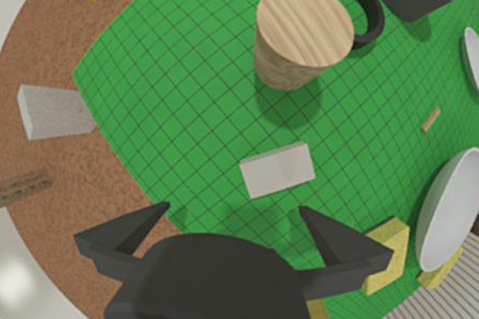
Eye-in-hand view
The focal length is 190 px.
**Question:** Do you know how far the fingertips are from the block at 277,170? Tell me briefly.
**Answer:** The block at 277,170 sits 1.8 in from the gripper's fingertips.

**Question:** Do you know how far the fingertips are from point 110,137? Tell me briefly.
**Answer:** Point 110,137 sits 5.9 in from the gripper's fingertips.

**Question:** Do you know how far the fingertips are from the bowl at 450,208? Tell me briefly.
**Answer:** The bowl at 450,208 sits 13.9 in from the gripper's fingertips.

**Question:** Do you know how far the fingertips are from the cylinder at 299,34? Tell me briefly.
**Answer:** The cylinder at 299,34 sits 4.5 in from the gripper's fingertips.

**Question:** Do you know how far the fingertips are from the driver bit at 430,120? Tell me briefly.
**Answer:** The driver bit at 430,120 sits 9.6 in from the gripper's fingertips.

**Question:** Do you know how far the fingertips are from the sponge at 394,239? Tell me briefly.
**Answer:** The sponge at 394,239 sits 6.8 in from the gripper's fingertips.

